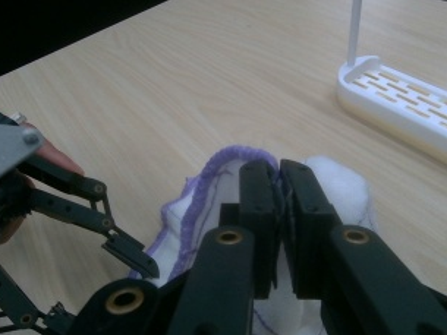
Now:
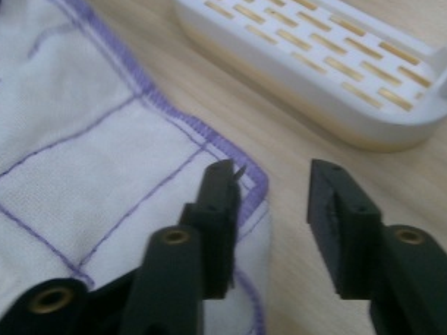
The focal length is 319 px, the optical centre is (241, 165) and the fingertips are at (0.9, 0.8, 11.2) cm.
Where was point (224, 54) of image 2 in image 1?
[372, 119]
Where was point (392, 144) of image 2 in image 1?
out of view
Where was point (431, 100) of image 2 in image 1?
out of view
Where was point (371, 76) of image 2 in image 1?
out of view
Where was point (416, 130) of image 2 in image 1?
out of view
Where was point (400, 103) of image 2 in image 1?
out of view
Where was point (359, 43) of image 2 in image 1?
out of view
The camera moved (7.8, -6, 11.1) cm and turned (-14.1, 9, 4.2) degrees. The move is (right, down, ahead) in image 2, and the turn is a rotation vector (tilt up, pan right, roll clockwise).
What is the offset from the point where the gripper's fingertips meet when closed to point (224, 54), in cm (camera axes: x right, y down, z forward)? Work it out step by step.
Same point in image 1: (372, 119)
Lens distortion: small
Without the rotation = (372, 119) rotated by (14.1, -9, -4.2) degrees = (317, 31)
Parallax in x = 317 - 224 = 93 px
Pixels from centre = 317 - 241 = 76 px
Depth = (focal length · move right - pixels from centre · move ahead) / parallax = (319 · 7.8 - 76 · 11.1) / 93 = (2488.2 - 843.6) / 93 = 1644.6 / 93 = 17.7 cm
Right of the camera = (x - centre x) · depth / focal length = (224 - 241) · 17.7 / 319 = -0.9 cm
Down from the camera = (y - centre y) · depth / focal length = (54 - 165) · 17.7 / 319 = -6.2 cm
Offset = (right, down, depth) - fingertips = (-0.9, -6.2, 17.7) - (0.9, 0.8, 11.2) = (-1.8, -7.0, 6.5) cm
Between the fingers? no
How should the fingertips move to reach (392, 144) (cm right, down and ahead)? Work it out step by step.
Same point in image 1: out of view, so can't triangulate
Depth by eye ≈ 14.5 cm
Right of the camera = (x - centre x) · depth / focal length = (392 - 241) · 14.5 / 319 = 6.9 cm
Down from the camera = (y - centre y) · depth / focal length = (144 - 165) · 14.5 / 319 = -1.0 cm
Offset = (right, down, depth) - fingertips = (6.9, -1.0, 14.5) - (0.9, 0.8, 11.2) = (6.0, -1.8, 3.3) cm
Between the fingers? no
